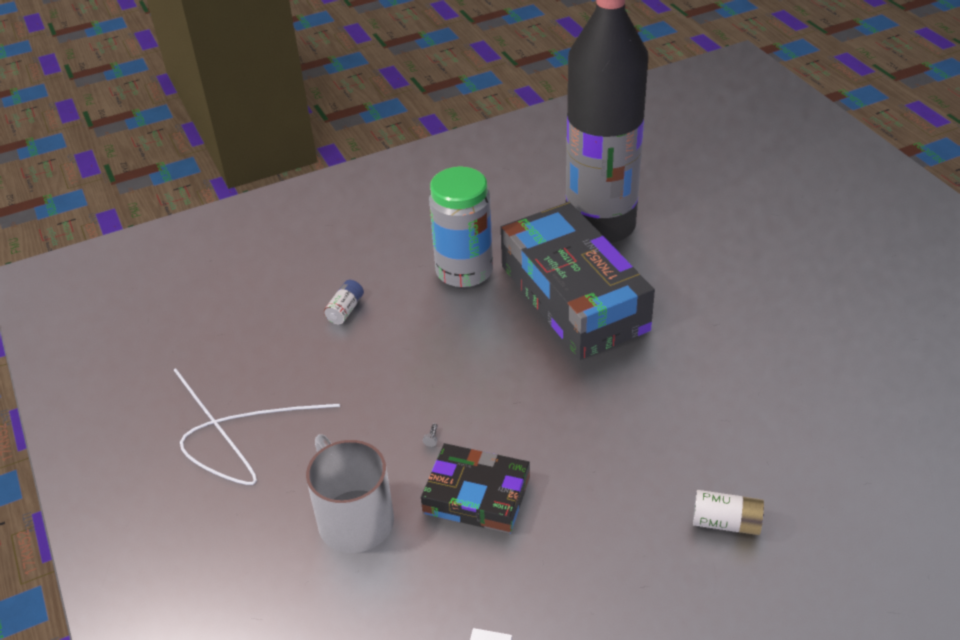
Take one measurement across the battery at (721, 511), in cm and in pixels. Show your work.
Physical span ≈ 6.2 cm
Opposite edges: (694, 507), (763, 517)
Span in the image = sqrt((763 - 694)^2 + (517 - 507)^2) = 70 px
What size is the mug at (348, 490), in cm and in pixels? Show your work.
Physical span ≈ 10.3 cm
Opposite edges: (341, 441), (358, 551)
Span in the image = sqrt((358 - 341)^2 + (551 - 441)^2) = 111 px
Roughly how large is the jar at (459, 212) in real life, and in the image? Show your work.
Physical span ≈ 14.0 cm
Opposite edges: (456, 167), (466, 286)
Span in the image = sqrt((466 - 456)^2 + (286 - 167)^2) = 119 px
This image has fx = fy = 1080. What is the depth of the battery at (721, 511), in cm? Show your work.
Depth = focal length * physical span / span in the image = 1080 * 6.2 / 70 = 95.7 cm
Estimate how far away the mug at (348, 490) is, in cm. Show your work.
Depth = focal length * physical span / span in the image = 1080 * 10.3 / 111 = 100.2 cm
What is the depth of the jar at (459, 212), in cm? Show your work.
Depth = focal length * physical span / span in the image = 1080 * 14.0 / 119 = 127.1 cm
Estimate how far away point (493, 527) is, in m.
1.02
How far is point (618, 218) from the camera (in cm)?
129.5
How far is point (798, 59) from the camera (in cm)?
327.6
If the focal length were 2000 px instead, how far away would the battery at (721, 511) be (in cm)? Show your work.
Depth = focal length * physical span / span in the image = 2000 * 6.2 / 70 = 177.1 cm
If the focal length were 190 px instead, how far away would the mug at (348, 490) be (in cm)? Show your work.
Depth = focal length * physical span / span in the image = 190 * 10.3 / 111 = 17.6 cm
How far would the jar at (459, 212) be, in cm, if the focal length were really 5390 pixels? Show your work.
Depth = focal length * physical span / span in the image = 5390 * 14.0 / 119 = 634.1 cm
